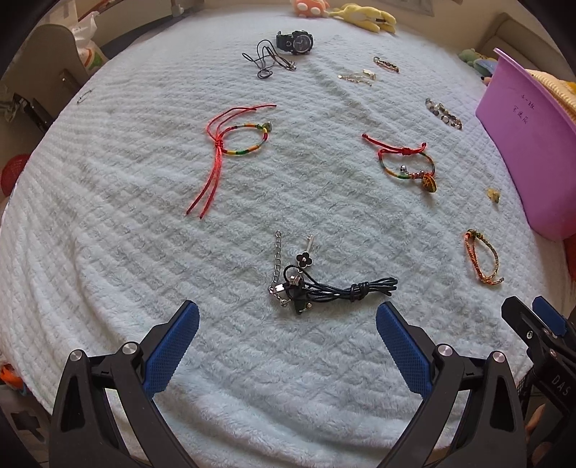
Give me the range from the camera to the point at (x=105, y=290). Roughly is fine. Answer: 12 cm
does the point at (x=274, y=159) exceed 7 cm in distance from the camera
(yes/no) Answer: yes
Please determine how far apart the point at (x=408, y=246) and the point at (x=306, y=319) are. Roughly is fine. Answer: 10 cm
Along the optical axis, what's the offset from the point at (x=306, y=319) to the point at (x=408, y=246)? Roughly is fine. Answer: 2 cm
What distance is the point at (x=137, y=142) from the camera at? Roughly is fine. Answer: 19 cm
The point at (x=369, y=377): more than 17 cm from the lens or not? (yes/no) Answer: no
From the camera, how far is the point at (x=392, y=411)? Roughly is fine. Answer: 11 cm
